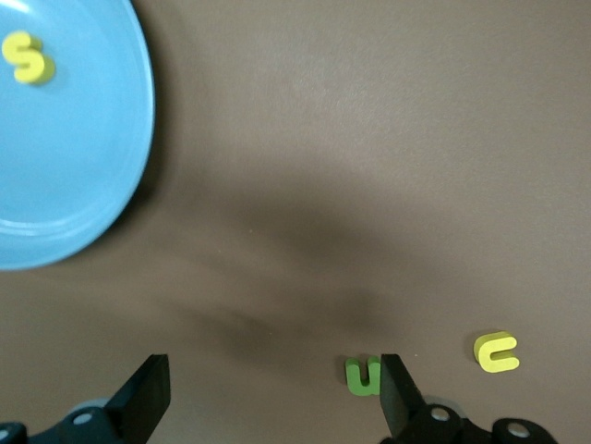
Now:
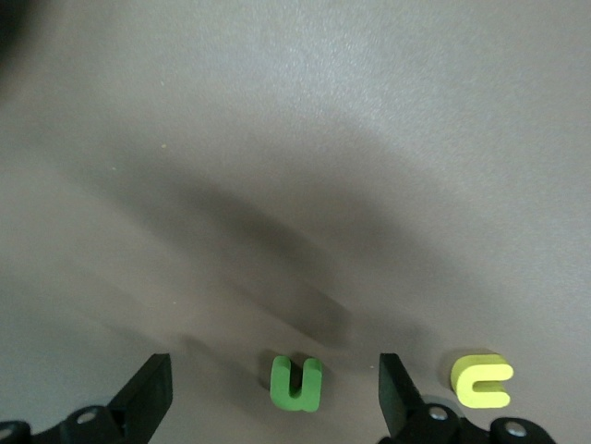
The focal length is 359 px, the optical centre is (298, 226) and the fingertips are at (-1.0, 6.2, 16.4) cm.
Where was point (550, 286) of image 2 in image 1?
[532, 276]
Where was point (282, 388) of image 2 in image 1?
[355, 381]
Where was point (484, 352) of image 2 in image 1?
[494, 331]
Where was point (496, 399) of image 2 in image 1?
[509, 363]
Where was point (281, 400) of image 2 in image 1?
[356, 390]
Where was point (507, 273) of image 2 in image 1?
[497, 269]
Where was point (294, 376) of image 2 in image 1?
[362, 371]
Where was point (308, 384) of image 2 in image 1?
[373, 374]
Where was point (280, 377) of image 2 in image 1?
[352, 374]
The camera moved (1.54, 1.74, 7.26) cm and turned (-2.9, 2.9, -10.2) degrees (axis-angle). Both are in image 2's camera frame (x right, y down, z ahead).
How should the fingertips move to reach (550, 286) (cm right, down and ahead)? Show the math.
Match in image 1: (532, 276)
Lens distortion: small
Corrected for the turn = (532, 276) rotated by (2.9, -2.9, 10.2) degrees = (495, 294)
Parallax in x = 495 - 550 = -55 px
Pixels from centre = 495 - 298 = 197 px
Depth = (focal length * move right - pixels from centre * move ahead) / parallax = (359 * 1.54 - 197 * 7.26) / (-55) = (552.86 - 1430.22) / (-55) = -877.36 / (-55) = 16.0 cm
Right of the camera = (x - centre x) * depth / focal length = (550 - 298) * 16.0 / 359 = 11.2 cm
Down from the camera = (y - centre y) * depth / focal length = (286 - 226) * 16.0 / 359 = 2.7 cm
Offset = (right, down, depth) - fingertips = (11.2, 2.7, 16.0) - (-1.0, 6.2, 16.4) = (12.2, -3.5, -0.4) cm
Would closing now pinch that exact spot? no
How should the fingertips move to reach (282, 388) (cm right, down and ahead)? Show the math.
Match in image 1: (355, 381)
Lens distortion: small
Corrected for the turn = (355, 381) rotated by (2.9, -2.9, 10.2) degrees = (310, 365)
Parallax in x = 310 - 282 = 28 px
Pixels from centre = 310 - 298 = 12 px
Depth = (focal length * move right - pixels from centre * move ahead) / parallax = (359 * 1.54 - 12 * 7.26) / 28 = (552.86 - 87.12) / 28 = 465.74 / 28 = 16.6 cm
Right of the camera = (x - centre x) * depth / focal length = (282 - 298) * 16.6 / 359 = -0.7 cm
Down from the camera = (y - centre y) * depth / focal length = (388 - 226) * 16.6 / 359 = 7.5 cm
Offset = (right, down, depth) - fingertips = (-0.7, 7.5, 16.6) - (-1.0, 6.2, 16.4) = (0.3, 1.3, 0.2) cm
Would closing now pinch that exact spot? maybe
